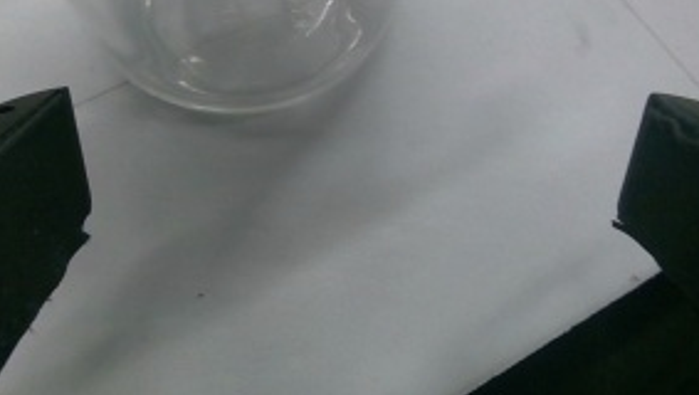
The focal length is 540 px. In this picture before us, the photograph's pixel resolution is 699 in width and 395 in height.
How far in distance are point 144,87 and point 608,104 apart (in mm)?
122

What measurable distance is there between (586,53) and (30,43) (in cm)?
15.2

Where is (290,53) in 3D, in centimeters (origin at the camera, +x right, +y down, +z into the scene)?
(-1.6, -3.9, 14.2)

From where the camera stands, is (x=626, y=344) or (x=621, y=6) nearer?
(x=626, y=344)

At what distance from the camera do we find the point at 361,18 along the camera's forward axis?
0.146 meters

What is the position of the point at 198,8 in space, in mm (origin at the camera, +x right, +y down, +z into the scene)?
(-42, -53, 143)

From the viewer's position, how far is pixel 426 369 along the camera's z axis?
12.1cm

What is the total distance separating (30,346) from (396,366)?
0.262ft

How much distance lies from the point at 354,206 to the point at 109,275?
5.9 centimetres

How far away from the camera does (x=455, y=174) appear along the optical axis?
0.135 meters

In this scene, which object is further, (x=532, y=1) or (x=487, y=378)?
(x=532, y=1)

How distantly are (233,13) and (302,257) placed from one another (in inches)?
2.78

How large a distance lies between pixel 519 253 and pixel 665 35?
7.9 centimetres

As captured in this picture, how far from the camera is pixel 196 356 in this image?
118 mm

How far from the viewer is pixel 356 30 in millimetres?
145

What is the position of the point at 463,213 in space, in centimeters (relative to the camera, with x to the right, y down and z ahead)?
(2.7, 0.4, 13.2)

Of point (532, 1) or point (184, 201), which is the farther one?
point (532, 1)

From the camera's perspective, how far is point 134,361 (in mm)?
116

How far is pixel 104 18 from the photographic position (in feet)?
0.459

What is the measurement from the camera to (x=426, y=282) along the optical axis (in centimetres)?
12.6

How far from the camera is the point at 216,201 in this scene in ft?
0.422
